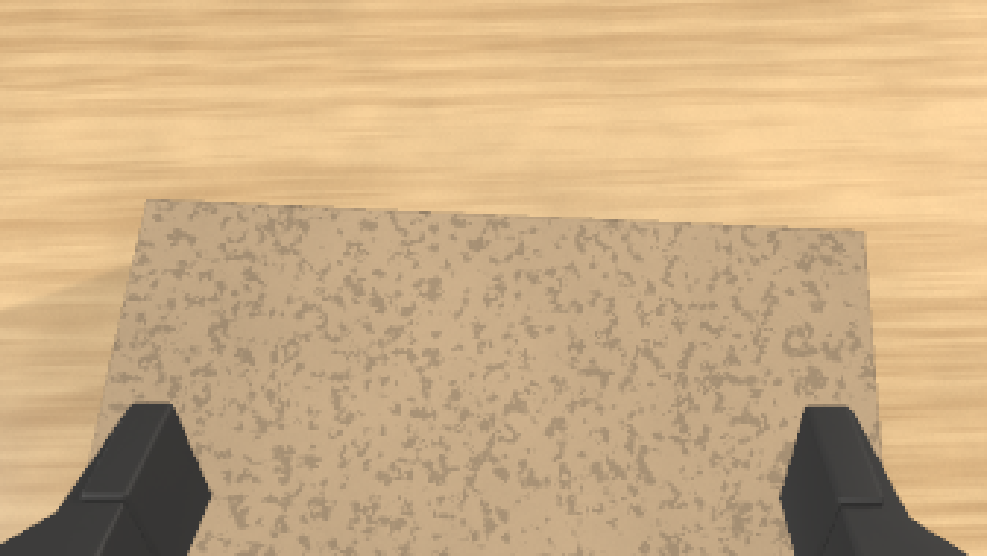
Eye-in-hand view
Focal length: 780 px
- Could you estimate how far the box at (493, 449) is from the fingertips of the gripper?
a: 16.4 cm
b: 7.1 cm
c: 10.8 cm
- b: 7.1 cm
- Compute the depth of point (332, 384) in camera coordinates.
a: 36.2 cm
b: 19.5 cm
- b: 19.5 cm
- How far do the fingertips need to slide left or right to match up with point (332, 384)?
a: left: 4.5 cm
b: right: 4.5 cm
- a: left: 4.5 cm
